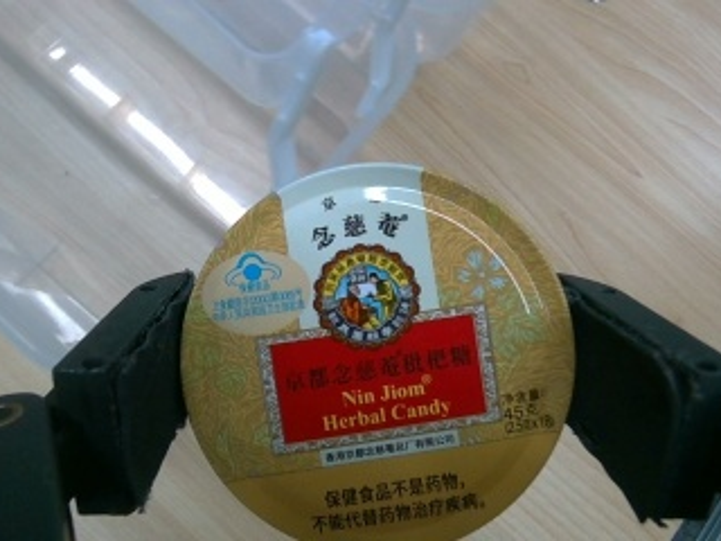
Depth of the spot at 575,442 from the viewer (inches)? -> approx. 11.1 inches
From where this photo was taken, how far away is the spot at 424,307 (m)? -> approx. 0.078 meters
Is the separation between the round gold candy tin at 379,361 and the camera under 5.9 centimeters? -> no
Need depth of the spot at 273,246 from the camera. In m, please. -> approx. 0.077 meters
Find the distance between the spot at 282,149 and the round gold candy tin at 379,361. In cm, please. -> approx. 22.7 centimeters
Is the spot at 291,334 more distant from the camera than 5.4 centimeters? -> yes
